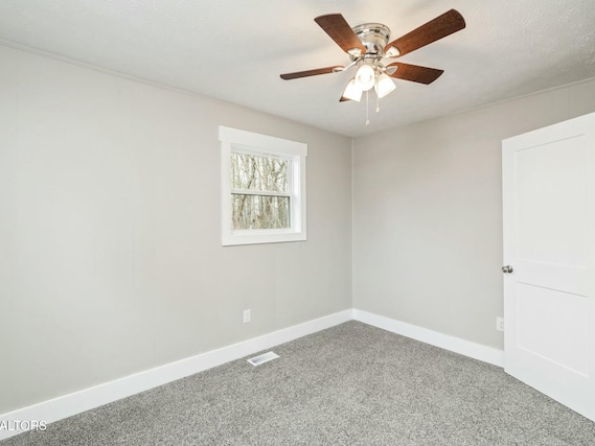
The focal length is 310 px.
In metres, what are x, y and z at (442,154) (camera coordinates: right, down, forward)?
(1.53, -0.73, 3.38)

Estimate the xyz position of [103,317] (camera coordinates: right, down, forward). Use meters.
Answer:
(-1.44, 0.69, 2.27)

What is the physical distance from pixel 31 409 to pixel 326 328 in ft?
9.27

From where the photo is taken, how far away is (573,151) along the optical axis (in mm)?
2296

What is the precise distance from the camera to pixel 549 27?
185cm

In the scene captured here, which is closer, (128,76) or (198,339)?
(128,76)

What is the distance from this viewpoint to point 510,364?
275 cm

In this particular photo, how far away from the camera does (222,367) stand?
9.40 feet

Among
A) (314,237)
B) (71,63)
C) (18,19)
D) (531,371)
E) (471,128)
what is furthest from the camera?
(314,237)

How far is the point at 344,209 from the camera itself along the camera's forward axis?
13.7 ft

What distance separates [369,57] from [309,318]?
284 centimetres

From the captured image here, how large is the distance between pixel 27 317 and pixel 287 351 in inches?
85.2

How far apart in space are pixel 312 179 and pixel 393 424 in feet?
8.35

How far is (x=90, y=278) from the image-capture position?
2.22m

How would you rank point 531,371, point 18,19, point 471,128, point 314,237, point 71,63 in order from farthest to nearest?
1. point 314,237
2. point 471,128
3. point 531,371
4. point 71,63
5. point 18,19

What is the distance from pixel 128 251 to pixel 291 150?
197 cm

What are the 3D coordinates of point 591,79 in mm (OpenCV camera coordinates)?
(2253, -1101, 2501)

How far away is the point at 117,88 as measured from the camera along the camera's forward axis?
7.69 ft

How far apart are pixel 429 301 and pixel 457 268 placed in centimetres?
49

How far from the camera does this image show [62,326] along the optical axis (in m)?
2.11

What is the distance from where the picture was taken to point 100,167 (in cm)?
227

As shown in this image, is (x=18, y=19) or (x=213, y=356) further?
(x=213, y=356)

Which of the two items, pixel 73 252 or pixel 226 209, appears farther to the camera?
pixel 226 209
